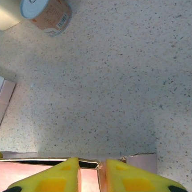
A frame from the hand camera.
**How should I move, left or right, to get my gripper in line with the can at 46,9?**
left

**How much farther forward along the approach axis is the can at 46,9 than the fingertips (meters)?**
0.268m

